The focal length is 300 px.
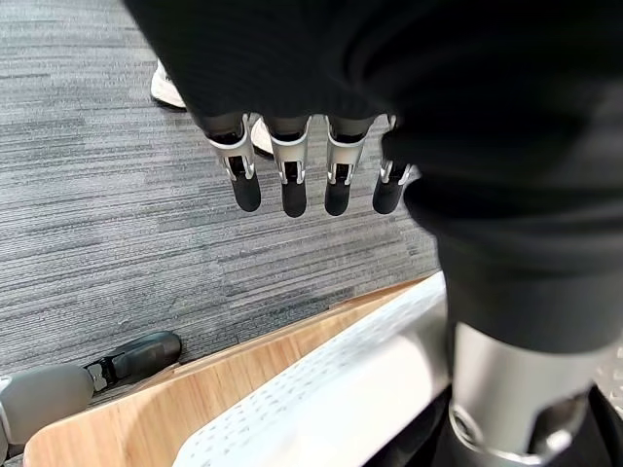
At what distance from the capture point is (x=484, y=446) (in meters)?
0.061

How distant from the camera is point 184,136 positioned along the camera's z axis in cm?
65.2

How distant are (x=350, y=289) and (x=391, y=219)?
0.698 ft

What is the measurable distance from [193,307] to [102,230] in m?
0.225

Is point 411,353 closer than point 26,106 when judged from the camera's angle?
Yes

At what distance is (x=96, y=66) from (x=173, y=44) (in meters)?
0.812

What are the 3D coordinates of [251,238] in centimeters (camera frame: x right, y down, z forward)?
(-14.2, -3.0, 64.0)

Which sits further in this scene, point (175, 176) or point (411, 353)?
point (175, 176)

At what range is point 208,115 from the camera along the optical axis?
8.5 cm

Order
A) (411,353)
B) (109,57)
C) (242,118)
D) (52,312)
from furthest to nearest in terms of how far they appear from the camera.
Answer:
(109,57) > (52,312) > (242,118) > (411,353)

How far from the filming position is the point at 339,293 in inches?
26.48

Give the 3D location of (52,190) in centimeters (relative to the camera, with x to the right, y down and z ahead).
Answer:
(-50.1, -11.9, 56.9)

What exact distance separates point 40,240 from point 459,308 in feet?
2.365

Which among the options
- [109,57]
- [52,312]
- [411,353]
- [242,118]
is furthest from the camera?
[109,57]

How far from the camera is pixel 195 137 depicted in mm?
657

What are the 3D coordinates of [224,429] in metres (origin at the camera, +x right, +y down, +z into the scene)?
(-0.022, 0.042, 0.072)

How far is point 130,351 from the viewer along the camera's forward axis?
507 millimetres

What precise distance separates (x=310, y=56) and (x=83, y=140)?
0.737 m

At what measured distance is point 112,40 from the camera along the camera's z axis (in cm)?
66.5

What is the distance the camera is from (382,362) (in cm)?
6.2

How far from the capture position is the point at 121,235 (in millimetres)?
580

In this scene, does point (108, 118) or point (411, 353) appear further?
point (108, 118)

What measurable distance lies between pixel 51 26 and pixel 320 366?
960 mm
